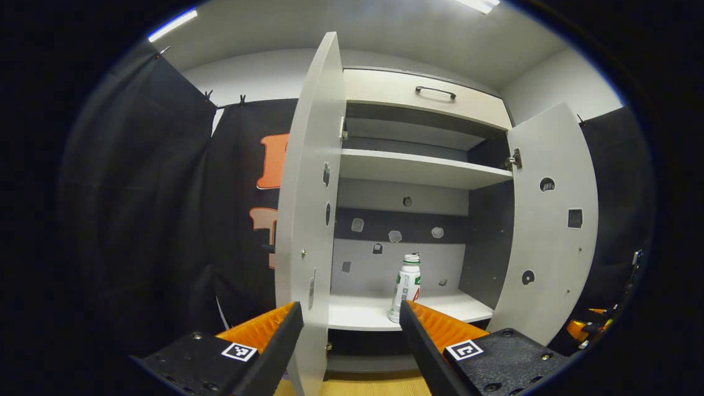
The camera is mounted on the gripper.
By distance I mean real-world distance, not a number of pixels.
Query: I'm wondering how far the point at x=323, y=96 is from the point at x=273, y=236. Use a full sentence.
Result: As the crow flies, the point at x=273, y=236 to the point at x=323, y=96 is 72.1 cm.
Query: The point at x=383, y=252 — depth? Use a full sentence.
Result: Looking through the camera, the point at x=383, y=252 is about 65.3 cm away.
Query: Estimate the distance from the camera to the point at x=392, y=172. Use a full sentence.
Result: The z-distance from the camera to the point at x=392, y=172 is 56.5 cm.
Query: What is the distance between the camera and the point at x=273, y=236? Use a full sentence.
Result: The point at x=273, y=236 is at a depth of 78.4 cm.
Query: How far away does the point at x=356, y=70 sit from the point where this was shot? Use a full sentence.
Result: The scene depth at the point at x=356, y=70 is 47.0 cm.
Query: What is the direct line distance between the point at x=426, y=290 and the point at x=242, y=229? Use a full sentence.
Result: The straight-line distance between the point at x=426, y=290 and the point at x=242, y=229 is 82.8 cm.
